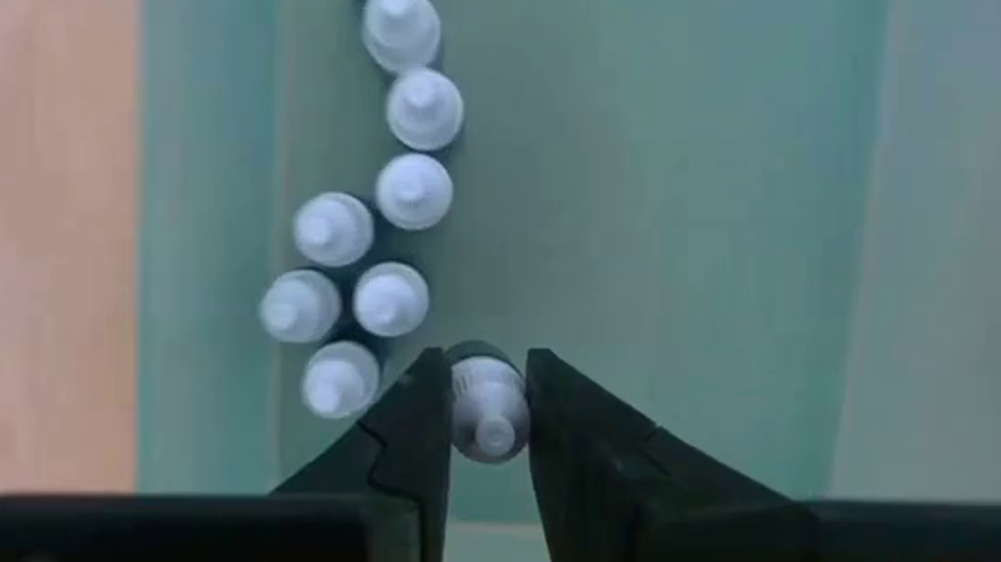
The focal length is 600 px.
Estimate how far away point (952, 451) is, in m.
0.176
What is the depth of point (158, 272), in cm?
17.7
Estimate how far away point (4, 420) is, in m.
0.184
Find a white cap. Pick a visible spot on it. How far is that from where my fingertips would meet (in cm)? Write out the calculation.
Where the fingertips would meet: pixel (480, 396), depth ≈ 10.9 cm
White cap: pixel (481, 371), depth ≈ 10.0 cm
Forward = object depth - fingertip depth = 10.0 - 10.9 = -0.9 cm
Right of the fingertips ≈ -0.1 cm
Down from the fingertips ≈ -0.6 cm
Straight-line distance = √(forward² + right² + down²) = √((-0.9)² + (-0.1)² + (-0.6)²) = 1.1 cm
